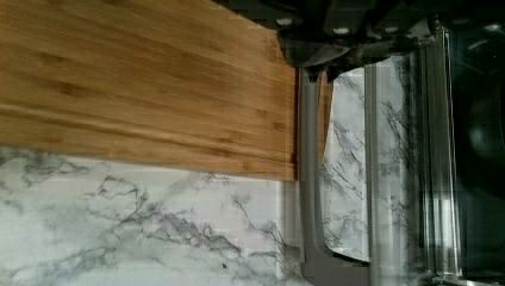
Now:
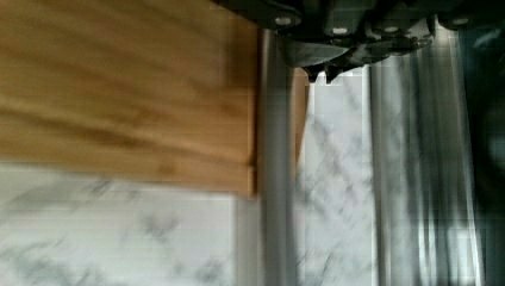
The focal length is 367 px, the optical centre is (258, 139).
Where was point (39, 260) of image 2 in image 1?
[182, 221]
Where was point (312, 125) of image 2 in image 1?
[333, 127]
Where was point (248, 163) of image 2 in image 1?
[291, 161]
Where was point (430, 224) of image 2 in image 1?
[425, 196]
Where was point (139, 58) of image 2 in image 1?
[229, 102]
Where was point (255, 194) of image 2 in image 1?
[295, 181]
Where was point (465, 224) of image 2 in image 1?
[447, 196]
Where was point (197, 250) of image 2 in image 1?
[262, 215]
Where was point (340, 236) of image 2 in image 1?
[354, 205]
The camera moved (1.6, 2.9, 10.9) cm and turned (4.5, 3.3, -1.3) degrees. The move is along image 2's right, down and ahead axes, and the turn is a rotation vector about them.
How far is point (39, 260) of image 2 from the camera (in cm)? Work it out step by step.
Match in image 1: (182, 221)
Lens distortion: small
Without the rotation = (182, 221) rotated by (-4.5, -3.3, 1.3) degrees = (156, 251)
Parallax in x = 156 - 39 = 117 px
Pixels from centre = 156 - 258 = -102 px
Depth = (focal length * move right - pixels from centre * move ahead) / parallax = (367 * 1.6 - (-102) * 10.9) / 117 = (587.2 - (-1111.8)) / 117 = 1699 / 117 = 14.5 cm
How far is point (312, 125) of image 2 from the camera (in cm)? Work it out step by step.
Match in image 1: (333, 127)
Lens distortion: small
Without the rotation = (333, 127) rotated by (-4.5, -3.3, 1.3) degrees = (311, 157)
Parallax in y = 157 - 125 = 32 px
Pixels from centre = 157 - 139 = 18 px
Depth = (focal length * move down - pixels from centre * move ahead) / parallax = (367 * 2.9 - 18 * 10.9) / 32 = (1064.3 - 196.2) / 32 = 868.1 / 32 = 27.1 cm
